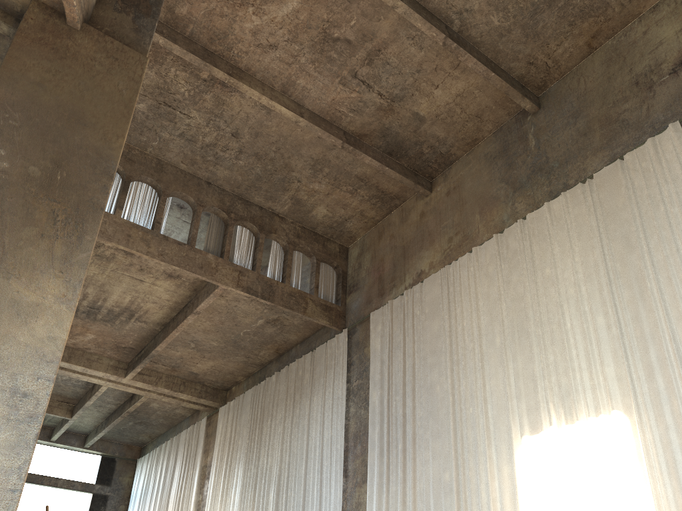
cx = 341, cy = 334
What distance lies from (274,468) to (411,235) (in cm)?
736

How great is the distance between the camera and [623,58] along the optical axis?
34.8ft

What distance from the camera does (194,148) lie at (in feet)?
45.4

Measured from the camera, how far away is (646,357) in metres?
8.29

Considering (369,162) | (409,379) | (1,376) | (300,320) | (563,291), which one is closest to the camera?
(1,376)

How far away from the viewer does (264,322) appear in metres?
16.6

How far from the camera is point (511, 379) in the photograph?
10249mm

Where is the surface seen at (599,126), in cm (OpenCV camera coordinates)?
(467, -377, 1056)

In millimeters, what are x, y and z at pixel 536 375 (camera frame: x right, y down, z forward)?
(3264, 686, 9774)

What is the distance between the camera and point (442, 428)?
36.8 feet

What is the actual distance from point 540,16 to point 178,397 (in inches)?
620

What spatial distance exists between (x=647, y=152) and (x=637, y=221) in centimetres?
121

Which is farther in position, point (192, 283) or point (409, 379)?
point (192, 283)

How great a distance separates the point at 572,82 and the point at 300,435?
1033 cm

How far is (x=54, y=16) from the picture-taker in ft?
17.8

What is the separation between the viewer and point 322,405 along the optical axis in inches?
593

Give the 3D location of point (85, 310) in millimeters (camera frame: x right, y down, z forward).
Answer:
(-7157, -678, 16400)

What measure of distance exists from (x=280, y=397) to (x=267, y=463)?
1933 mm

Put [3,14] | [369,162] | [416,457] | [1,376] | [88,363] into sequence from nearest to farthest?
[1,376]
[3,14]
[416,457]
[369,162]
[88,363]

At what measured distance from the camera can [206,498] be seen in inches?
780

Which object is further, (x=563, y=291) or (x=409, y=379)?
(x=409, y=379)

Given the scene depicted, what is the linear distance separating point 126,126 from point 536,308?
7315 mm
